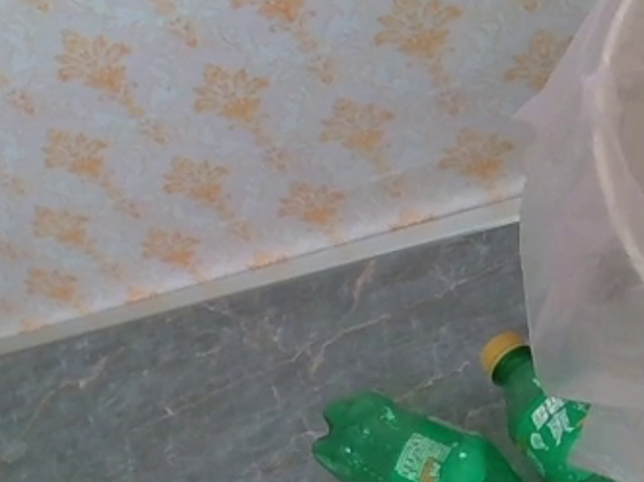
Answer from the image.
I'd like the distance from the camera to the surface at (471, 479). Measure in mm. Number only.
416

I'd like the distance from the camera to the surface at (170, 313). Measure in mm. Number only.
698

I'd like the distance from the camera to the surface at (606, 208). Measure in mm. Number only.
183

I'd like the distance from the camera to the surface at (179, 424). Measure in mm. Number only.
614

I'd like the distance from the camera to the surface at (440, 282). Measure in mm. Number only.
575

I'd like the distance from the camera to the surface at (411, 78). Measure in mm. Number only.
534

